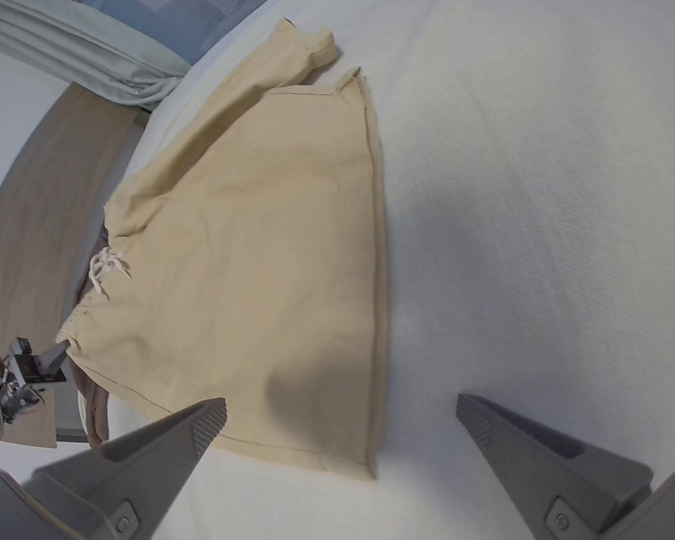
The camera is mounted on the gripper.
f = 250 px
Report the depth value at pixel (556, 331). Reply in plain English. Maybe 6.4 centimetres.
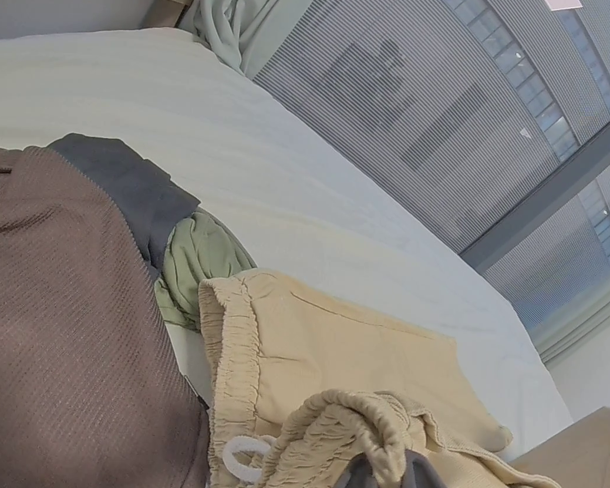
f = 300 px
Report the depth value at pixel (148, 177). Reply in plain English. Maybe 26.7 centimetres.
